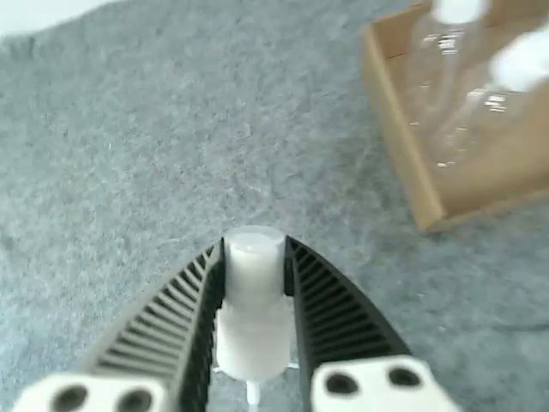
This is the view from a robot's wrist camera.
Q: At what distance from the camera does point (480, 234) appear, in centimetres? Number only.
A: 29.0
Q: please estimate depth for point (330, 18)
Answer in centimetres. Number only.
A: 35.4
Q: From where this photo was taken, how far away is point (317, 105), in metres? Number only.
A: 0.335
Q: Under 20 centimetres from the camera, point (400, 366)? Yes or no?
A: Yes
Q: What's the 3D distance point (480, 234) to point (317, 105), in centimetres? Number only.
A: 16.6
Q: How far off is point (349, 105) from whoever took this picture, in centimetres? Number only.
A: 33.2
